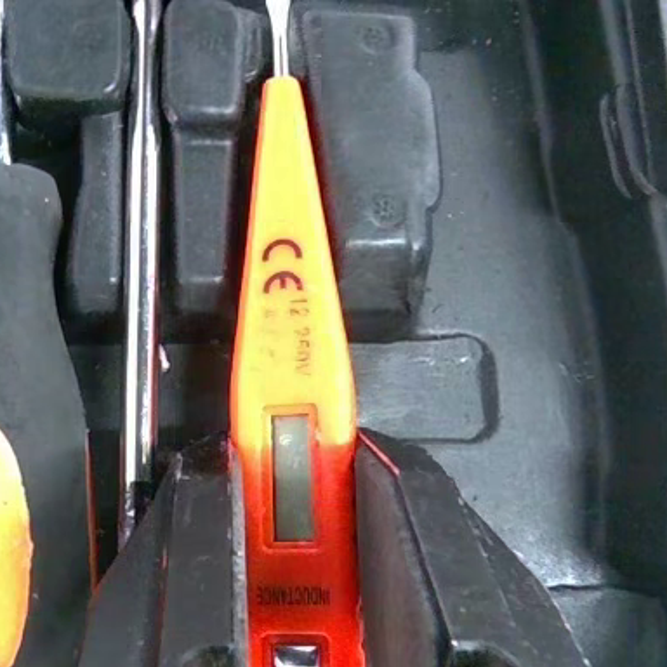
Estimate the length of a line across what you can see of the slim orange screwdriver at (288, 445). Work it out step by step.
Physical size ~ 1.6 cm
Edge pixels: (232, 448), (355, 443)
Apparent size = sqrt((355 - 232)**2 + (448 - 443)**2) = 123 px
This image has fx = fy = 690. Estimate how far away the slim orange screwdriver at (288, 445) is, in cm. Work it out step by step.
Distance from the camera = focal length * physical size / apparent size = 690 * 1.6 / 123 = 9.0 cm
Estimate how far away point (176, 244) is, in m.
0.10
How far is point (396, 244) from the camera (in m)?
0.10
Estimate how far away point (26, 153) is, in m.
0.11
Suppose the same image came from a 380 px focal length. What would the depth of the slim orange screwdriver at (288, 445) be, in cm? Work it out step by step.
Distance from the camera = focal length * physical size / apparent size = 380 * 1.6 / 123 = 4.9 cm
